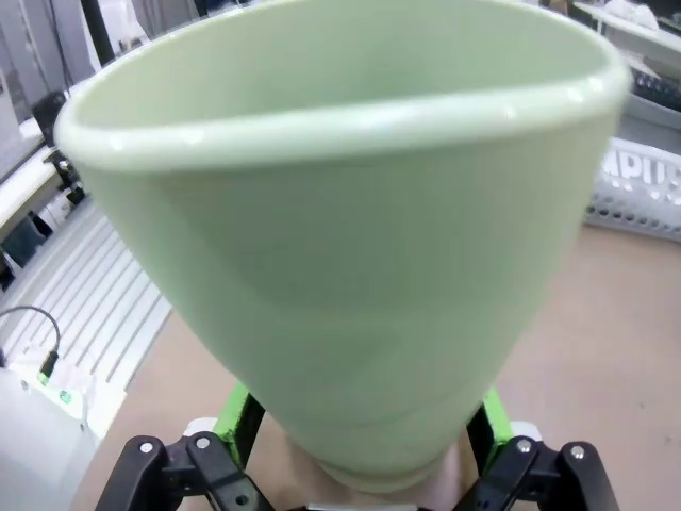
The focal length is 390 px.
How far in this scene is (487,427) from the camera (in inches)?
4.31

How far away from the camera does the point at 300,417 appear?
0.290 feet

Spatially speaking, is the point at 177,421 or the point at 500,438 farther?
the point at 177,421

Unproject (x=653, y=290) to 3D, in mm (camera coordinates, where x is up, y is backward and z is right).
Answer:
(-18, -193, 206)

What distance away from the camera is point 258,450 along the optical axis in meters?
0.162

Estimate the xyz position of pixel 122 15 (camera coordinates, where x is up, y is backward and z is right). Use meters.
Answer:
(0.685, -0.779, -0.603)

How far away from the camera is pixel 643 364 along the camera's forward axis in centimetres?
16.0

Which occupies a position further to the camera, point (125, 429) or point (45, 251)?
point (45, 251)

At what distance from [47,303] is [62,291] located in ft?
0.102

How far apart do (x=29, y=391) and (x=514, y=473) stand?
0.355m

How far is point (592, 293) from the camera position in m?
0.200

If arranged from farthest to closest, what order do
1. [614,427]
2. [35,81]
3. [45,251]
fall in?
[35,81] > [45,251] > [614,427]

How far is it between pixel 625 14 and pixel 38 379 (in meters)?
2.216

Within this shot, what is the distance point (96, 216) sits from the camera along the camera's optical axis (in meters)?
0.582

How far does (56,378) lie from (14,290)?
0.919 feet

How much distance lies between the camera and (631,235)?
23.0 centimetres

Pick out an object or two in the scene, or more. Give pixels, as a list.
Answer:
- cup (351,233)

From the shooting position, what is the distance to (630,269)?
208 millimetres
